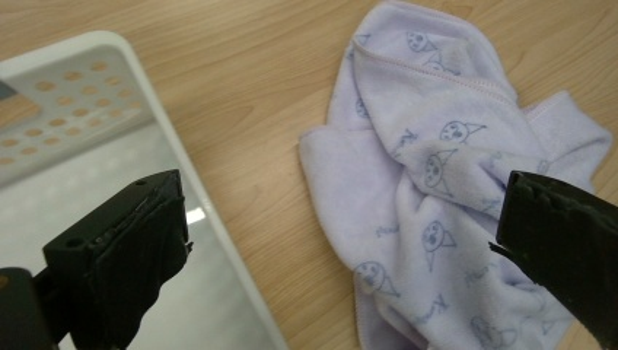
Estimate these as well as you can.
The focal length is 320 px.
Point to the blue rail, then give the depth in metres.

I don't see any blue rail in this image.

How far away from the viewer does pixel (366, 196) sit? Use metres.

About 0.220 metres.

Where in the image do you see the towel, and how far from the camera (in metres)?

(443, 197), 0.194 metres

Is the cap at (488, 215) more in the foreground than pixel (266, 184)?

I can't see the cap here.

